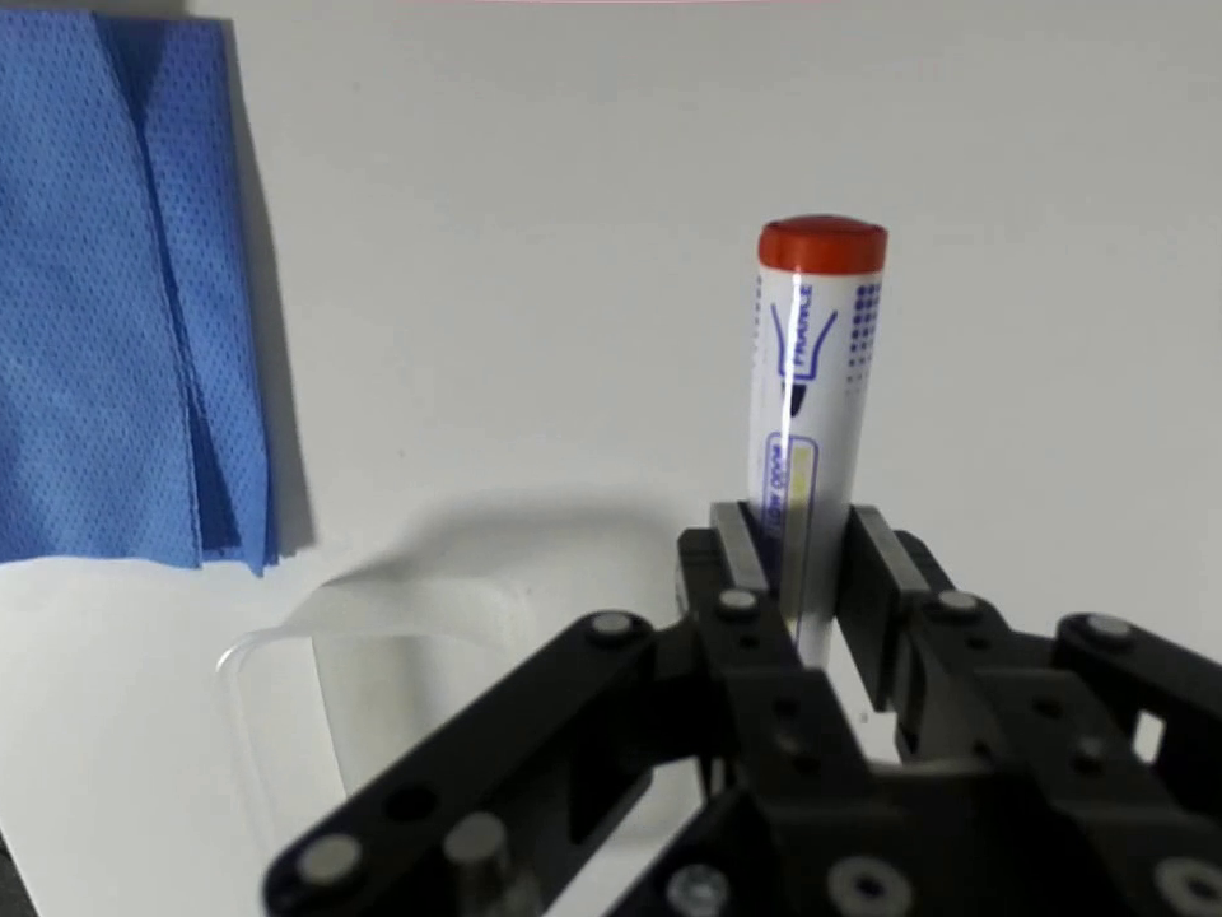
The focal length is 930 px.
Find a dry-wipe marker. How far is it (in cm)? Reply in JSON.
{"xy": [821, 252], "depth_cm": 13.5}
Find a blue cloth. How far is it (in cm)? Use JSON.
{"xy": [29, 148], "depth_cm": 29.3}
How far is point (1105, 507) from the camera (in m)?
0.350
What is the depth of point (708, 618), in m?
0.127
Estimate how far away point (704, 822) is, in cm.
9.4
